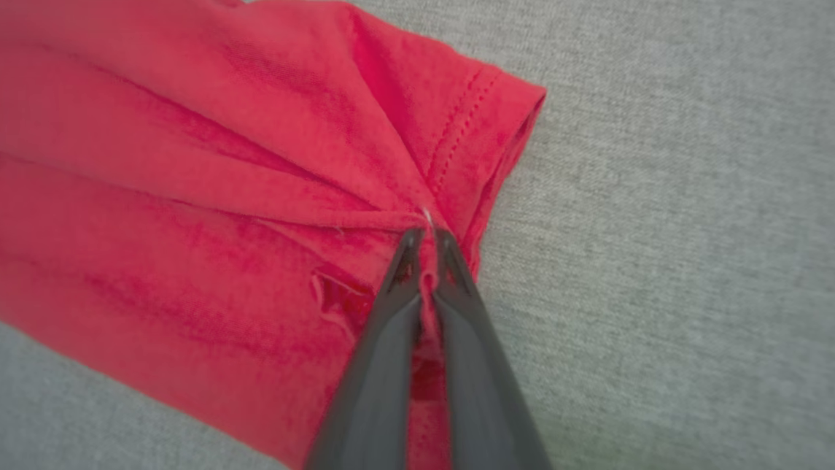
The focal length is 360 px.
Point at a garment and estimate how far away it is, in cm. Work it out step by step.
Position in the image: (208, 142)
Opposite edges: (104, 372), (263, 0)
Size in pixels = √((263 − 104)² + (372 − 0)²) = 405 px
Physical size ≈ 13.5 cm
Depth = focal length × physical size ÷ size in pixels = 360 × 13.5 ÷ 405 = 12.0 cm
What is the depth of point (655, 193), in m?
0.099
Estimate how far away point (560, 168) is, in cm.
10.5
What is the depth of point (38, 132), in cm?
12.9
